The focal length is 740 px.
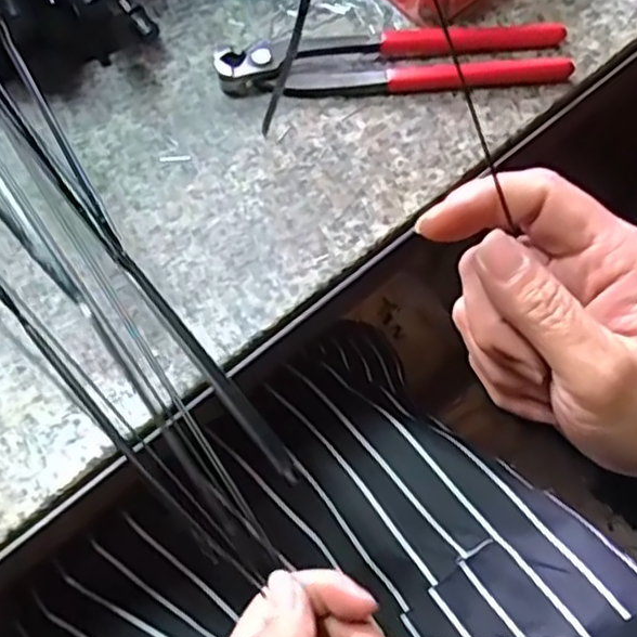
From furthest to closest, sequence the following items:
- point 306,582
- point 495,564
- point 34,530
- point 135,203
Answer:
point 495,564, point 135,203, point 34,530, point 306,582

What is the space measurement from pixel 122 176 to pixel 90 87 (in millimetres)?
64

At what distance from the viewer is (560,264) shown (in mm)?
237

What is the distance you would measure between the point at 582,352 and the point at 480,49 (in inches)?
10.63

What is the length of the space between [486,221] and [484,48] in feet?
0.79

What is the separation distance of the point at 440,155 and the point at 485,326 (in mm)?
187

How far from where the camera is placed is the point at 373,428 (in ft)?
1.58

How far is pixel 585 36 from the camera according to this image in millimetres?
431

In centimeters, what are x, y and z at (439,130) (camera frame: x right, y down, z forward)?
(6.7, -10.4, 40.8)

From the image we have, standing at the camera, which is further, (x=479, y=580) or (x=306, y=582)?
(x=479, y=580)

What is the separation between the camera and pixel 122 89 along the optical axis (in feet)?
1.38

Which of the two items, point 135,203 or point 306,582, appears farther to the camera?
point 135,203

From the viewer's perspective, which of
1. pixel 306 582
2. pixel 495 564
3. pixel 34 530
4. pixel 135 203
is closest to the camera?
pixel 306 582

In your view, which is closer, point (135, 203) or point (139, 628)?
point (135, 203)

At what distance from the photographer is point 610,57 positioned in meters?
0.42

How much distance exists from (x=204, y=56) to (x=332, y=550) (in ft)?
0.99

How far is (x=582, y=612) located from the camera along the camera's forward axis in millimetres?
405

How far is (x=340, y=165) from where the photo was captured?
1.310 feet

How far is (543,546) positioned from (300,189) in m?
0.25

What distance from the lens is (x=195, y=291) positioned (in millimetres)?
371

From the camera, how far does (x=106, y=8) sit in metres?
0.38

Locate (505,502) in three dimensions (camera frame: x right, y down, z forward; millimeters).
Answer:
(115, 113, 447)

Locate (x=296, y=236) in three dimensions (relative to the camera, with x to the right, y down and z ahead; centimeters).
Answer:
(-1.1, -4.2, 38.2)
